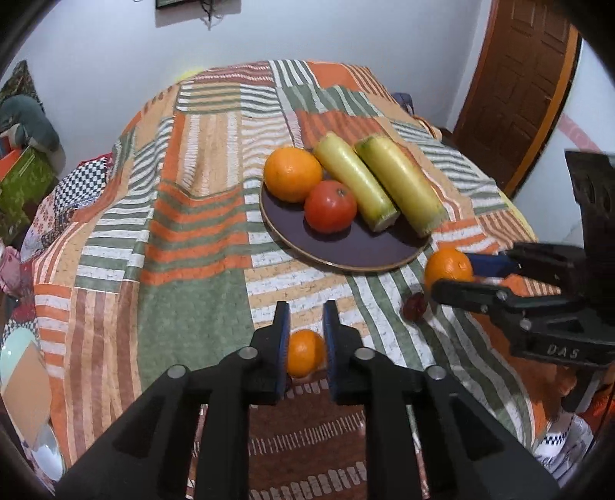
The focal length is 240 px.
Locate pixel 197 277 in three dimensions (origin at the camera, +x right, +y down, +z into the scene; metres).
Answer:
(-0.099, 0.026, 0.194)

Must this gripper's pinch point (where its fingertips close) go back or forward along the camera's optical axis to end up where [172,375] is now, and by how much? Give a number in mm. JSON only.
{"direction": "back", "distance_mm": 69}

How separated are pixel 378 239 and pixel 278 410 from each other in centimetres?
18.1

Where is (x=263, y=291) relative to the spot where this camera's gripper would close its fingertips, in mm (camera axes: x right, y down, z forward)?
(-37, 1, 62)

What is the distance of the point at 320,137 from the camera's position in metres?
0.34

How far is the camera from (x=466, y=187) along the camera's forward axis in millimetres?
309

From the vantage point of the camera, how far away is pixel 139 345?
14.6 cm

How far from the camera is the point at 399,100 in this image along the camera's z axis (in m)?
1.19

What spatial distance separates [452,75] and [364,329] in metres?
2.25

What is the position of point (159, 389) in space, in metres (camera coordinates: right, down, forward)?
(-0.047, 0.044, 0.053)

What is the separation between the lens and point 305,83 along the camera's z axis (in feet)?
1.42

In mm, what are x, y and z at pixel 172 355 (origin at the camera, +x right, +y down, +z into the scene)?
(-105, 83, 146)

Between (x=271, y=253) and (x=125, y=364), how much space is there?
167mm

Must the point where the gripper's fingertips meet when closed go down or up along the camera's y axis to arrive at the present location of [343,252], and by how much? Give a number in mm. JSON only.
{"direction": "up", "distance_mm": 31}

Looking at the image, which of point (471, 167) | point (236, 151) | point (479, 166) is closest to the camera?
point (236, 151)

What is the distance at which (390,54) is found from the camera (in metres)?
1.09

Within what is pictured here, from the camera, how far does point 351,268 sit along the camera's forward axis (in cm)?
19.4

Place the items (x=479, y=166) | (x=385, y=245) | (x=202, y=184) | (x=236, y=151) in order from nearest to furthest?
(x=385, y=245) → (x=202, y=184) → (x=236, y=151) → (x=479, y=166)

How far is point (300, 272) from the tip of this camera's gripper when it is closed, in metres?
0.08

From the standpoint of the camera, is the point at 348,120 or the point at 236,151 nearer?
the point at 236,151

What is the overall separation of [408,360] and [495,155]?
7.044 feet

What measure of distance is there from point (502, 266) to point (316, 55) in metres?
1.39

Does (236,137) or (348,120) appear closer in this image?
(236,137)

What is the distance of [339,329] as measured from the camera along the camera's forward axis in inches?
3.84

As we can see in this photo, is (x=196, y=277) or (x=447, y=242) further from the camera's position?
(x=447, y=242)

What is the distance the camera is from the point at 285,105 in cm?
38.8

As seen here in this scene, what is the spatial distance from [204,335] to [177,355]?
0.03 metres
